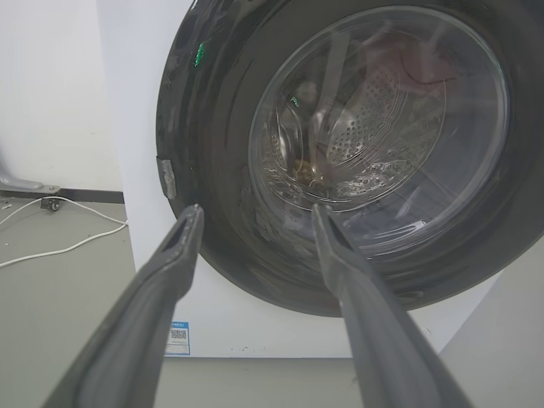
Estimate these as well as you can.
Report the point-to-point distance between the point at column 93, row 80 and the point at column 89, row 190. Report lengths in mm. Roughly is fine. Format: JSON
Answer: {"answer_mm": 428}
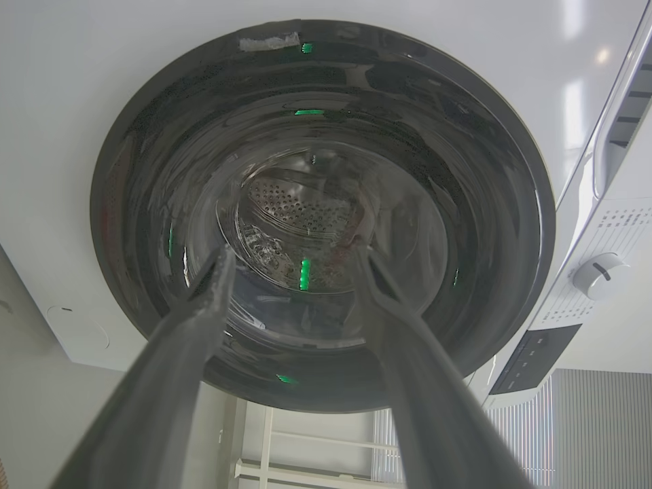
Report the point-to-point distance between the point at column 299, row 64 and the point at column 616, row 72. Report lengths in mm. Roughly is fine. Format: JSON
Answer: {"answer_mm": 270}
